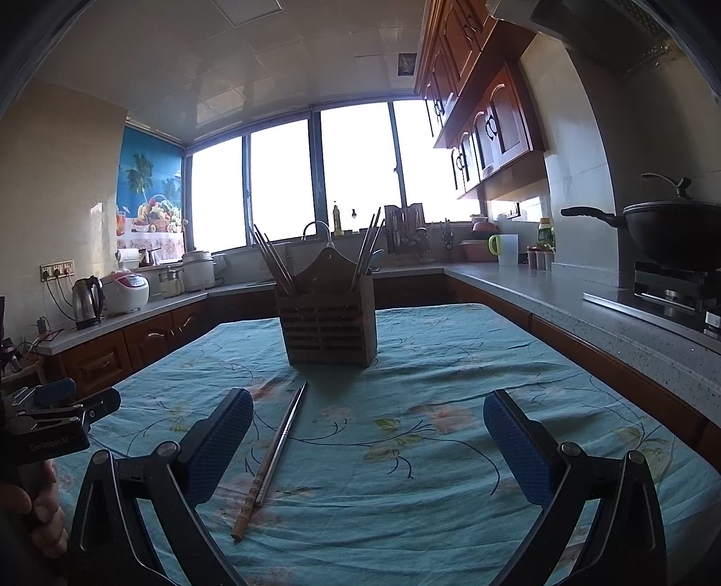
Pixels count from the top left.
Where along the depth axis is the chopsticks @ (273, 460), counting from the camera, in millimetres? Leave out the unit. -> 212
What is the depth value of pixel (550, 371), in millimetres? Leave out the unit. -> 302
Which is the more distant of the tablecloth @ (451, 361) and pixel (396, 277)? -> pixel (396, 277)
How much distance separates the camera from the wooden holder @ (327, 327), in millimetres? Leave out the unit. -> 421
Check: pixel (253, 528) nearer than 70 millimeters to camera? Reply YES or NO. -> NO
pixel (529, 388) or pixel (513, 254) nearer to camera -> pixel (529, 388)
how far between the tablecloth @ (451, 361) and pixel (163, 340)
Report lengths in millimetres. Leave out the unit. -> 1363
